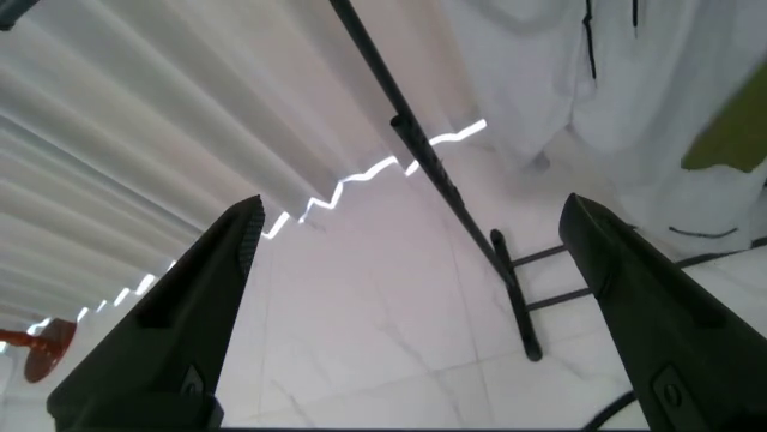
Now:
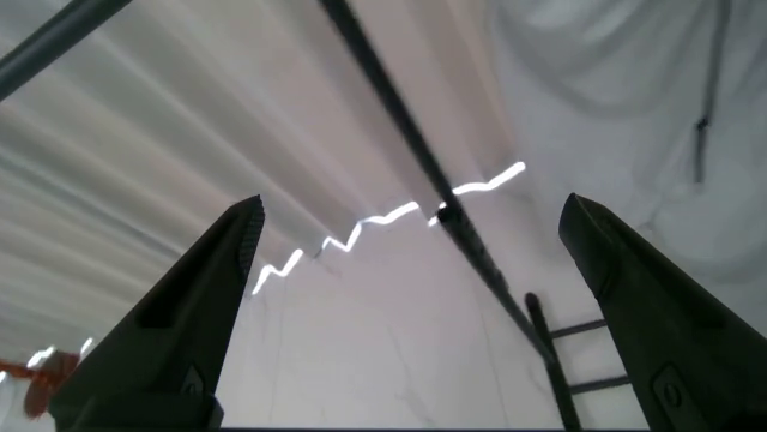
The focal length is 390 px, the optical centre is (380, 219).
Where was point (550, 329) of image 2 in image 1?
[512, 259]
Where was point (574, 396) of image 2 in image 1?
[531, 312]
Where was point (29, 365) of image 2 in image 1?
[28, 332]
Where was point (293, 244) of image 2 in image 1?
[279, 207]
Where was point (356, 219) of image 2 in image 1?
[338, 178]
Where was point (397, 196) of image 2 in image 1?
[376, 151]
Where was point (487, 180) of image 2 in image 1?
[456, 131]
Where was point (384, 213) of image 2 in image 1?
[364, 169]
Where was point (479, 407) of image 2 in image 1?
[451, 330]
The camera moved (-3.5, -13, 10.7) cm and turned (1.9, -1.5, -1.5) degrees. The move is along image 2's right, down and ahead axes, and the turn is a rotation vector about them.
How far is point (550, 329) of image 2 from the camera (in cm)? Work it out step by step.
In image 1: (512, 259)
Lens distortion: small
Corrected for the turn = (512, 259) rotated by (-1.9, 1.5, 1.5) degrees = (523, 276)
Shift in y = 276 - 329 = -53 px
Pixels from centre = 276 - 219 = 57 px
Depth = (focal length × move down - pixels from centre × move ahead) / shift = (390 × (-13) - 57 × 10.7) / (-53) = (-5070 - 609.9) / (-53) = -5679.9 / (-53) = 107.2 cm
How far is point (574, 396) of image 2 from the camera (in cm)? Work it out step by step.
In image 1: (531, 312)
Lens distortion: small
Corrected for the turn = (531, 312) rotated by (-1.9, 1.5, 1.5) degrees = (542, 331)
Shift in y = 331 - 396 = -65 px
Pixels from centre = 331 - 219 = 112 px
Depth = (focal length × move down - pixels from centre × move ahead) / shift = (390 × (-13) - 112 × 10.7) / (-65) = (-5070 - 1198.4) / (-65) = -6268.4 / (-65) = 96.4 cm
